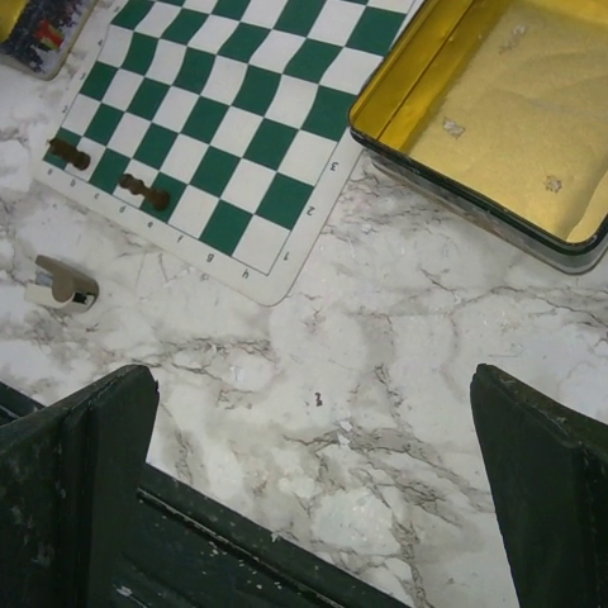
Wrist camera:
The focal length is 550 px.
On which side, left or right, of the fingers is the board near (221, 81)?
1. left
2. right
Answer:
1. left
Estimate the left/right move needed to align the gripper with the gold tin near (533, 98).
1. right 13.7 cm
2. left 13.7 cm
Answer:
1. right 13.7 cm
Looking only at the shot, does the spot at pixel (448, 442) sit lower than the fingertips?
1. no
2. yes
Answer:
2. yes
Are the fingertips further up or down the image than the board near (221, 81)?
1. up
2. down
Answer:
2. down
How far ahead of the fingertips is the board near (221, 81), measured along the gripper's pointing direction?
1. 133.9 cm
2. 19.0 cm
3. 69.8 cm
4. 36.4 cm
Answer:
4. 36.4 cm
